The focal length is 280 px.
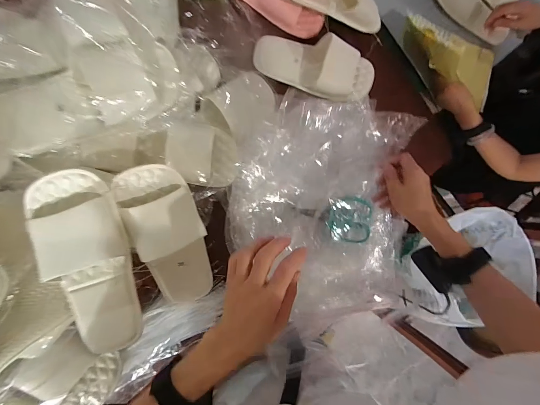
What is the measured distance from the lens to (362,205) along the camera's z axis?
1.747 ft

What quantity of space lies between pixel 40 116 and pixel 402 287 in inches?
35.12

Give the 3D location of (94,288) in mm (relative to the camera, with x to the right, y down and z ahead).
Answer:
(-227, 111, 362)

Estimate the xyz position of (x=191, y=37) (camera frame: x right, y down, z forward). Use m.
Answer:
(-0.134, -0.281, 0.475)

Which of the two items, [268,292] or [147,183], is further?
[147,183]

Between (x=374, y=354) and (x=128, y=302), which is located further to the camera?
(x=374, y=354)

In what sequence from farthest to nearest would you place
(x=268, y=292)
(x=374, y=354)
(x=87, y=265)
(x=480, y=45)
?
(x=374, y=354) → (x=480, y=45) → (x=87, y=265) → (x=268, y=292)

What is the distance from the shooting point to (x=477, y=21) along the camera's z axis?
72.8 centimetres

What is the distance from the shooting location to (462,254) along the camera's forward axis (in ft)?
1.199

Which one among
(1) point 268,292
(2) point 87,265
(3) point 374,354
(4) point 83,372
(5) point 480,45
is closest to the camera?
(1) point 268,292

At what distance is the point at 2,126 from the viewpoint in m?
0.368

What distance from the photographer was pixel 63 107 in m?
0.379

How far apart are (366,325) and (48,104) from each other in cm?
143.1

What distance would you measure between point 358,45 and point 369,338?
1.288 metres

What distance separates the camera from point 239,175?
47.6cm

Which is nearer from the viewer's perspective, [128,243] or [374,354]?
[128,243]

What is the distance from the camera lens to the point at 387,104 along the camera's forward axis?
1.841 feet

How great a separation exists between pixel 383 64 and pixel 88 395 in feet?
2.622

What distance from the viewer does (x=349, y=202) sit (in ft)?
1.745

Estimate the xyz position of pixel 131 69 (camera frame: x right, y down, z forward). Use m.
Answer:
(-0.187, -0.180, 0.377)

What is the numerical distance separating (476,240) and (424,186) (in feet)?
1.842

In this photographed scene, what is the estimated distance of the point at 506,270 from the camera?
2.341 ft

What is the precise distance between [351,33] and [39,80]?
0.536 meters
